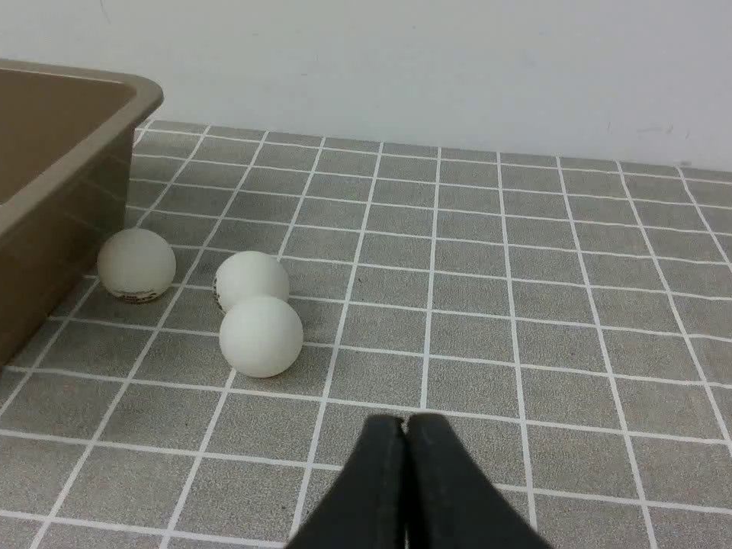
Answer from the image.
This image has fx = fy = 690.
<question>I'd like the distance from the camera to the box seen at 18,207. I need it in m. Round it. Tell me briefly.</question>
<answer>Measured from the camera, the box seen at 18,207 is 0.31 meters away.</answer>
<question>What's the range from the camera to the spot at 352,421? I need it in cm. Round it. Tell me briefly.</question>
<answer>In camera coordinates, the spot at 352,421 has a depth of 33 centimeters.</answer>
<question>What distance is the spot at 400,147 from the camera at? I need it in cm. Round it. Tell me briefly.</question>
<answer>The z-distance from the camera to the spot at 400,147 is 59 centimeters.</answer>
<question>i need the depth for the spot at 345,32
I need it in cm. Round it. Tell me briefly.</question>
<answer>The spot at 345,32 lies at roughly 54 centimeters from the camera.</answer>
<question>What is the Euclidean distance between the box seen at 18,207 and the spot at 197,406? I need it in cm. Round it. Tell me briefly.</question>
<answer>The distance from the box seen at 18,207 to the spot at 197,406 is 12 centimeters.</answer>
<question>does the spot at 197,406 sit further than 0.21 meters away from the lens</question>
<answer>Yes.</answer>
